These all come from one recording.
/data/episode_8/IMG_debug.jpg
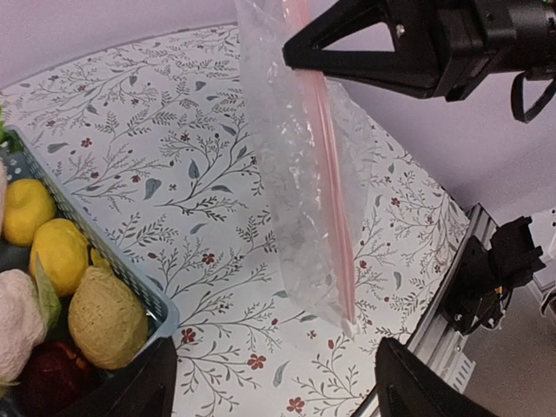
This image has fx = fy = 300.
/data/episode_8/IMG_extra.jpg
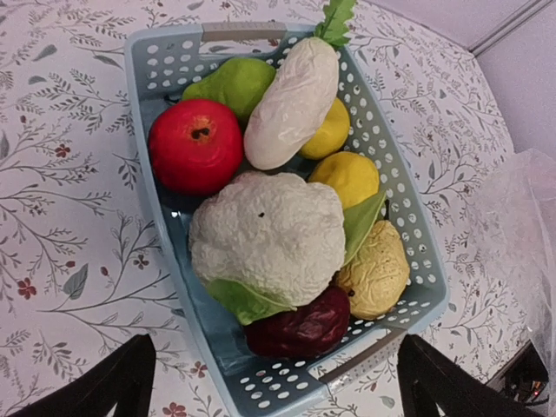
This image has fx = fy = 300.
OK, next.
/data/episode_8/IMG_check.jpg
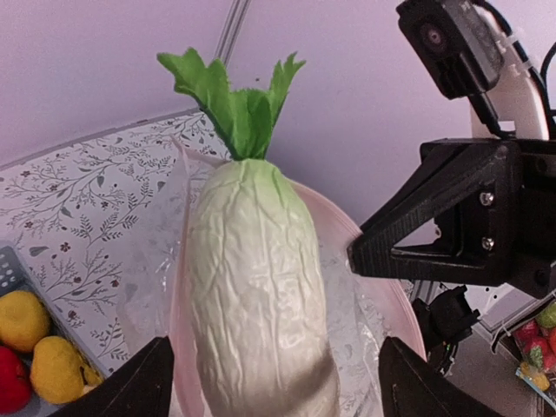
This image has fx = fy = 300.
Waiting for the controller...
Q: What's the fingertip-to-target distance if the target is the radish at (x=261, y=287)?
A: I estimate 1.1 inches.
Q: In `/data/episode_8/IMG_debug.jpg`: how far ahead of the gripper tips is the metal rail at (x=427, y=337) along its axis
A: 6.6 inches in the pointing direction.
